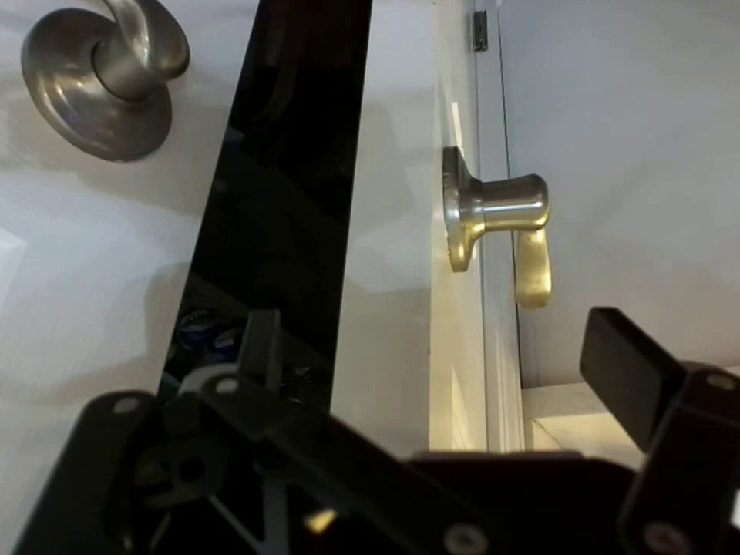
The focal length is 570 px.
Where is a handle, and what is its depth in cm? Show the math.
Location: (143, 56)
Edges: (95, 50), (189, 50)
Size in pixels = 189 - 95 = 94 px
Physical size ~ 3.7 cm
Depth = focal length * physical size / size in pixels = 570 * 3.7 / 94 = 22.4 cm
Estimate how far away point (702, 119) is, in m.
0.767
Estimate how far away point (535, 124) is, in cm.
92.5
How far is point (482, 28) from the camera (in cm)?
92.6
